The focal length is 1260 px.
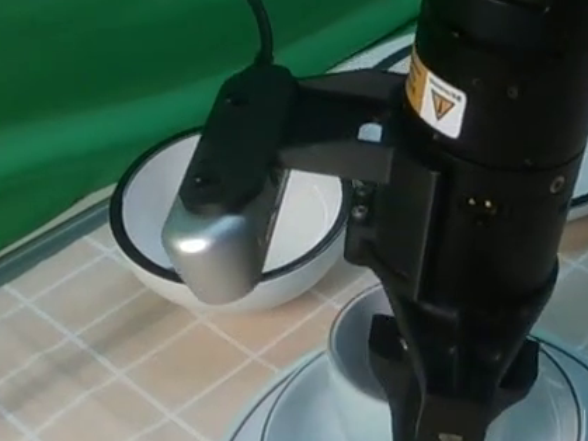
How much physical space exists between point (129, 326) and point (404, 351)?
0.785 feet

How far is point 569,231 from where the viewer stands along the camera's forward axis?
0.636 m

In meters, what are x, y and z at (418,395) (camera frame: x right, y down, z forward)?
(0.041, 0.058, 0.417)

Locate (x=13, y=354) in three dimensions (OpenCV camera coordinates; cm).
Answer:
(-13.0, 6.4, 63.6)

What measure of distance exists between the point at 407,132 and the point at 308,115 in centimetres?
3.7

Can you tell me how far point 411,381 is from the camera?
1.388ft

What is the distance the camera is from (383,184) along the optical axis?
0.391 metres

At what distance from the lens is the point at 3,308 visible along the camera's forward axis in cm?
66.5

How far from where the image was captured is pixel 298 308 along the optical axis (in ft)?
2.056

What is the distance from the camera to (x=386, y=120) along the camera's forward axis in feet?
1.283

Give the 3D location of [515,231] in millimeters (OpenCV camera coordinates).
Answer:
(66, 3, 378)

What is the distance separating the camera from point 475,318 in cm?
39.4

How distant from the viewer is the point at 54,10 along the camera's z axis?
677 mm

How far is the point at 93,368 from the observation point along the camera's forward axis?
2.032 feet
